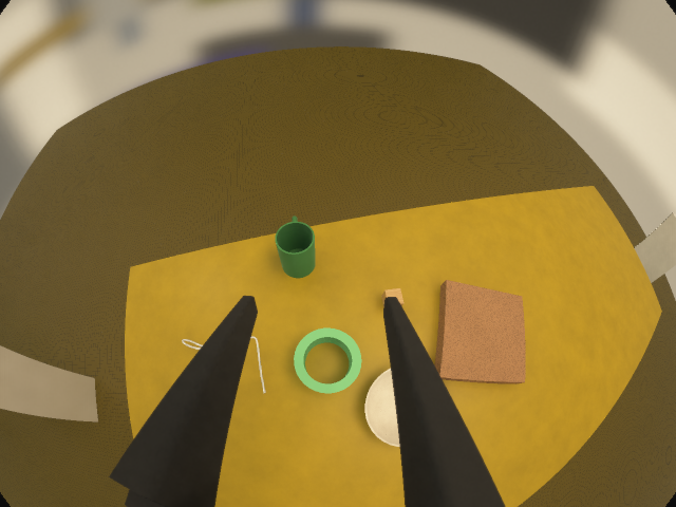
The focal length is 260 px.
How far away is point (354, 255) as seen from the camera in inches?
21.05

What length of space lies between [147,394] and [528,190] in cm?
254.7

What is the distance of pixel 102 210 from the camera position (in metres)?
1.372

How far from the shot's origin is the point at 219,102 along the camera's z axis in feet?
7.048

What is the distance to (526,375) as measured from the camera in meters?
0.404

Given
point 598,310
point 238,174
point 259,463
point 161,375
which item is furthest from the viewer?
point 238,174

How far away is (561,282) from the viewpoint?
527 mm

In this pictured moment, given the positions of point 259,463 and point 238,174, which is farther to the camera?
point 238,174

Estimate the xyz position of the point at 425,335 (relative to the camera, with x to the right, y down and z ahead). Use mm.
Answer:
(165, 155, 452)

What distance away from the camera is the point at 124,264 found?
1.169 metres

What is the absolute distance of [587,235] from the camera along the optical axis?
0.638 meters

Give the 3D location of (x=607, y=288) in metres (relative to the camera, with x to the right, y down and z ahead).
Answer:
(0.919, 0.120, 0.523)

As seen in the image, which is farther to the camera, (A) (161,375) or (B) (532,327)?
(B) (532,327)

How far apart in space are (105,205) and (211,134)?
106.6 centimetres

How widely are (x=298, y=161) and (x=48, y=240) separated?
92.37 inches

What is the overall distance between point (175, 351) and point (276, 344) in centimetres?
20.4

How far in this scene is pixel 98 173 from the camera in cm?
159.6
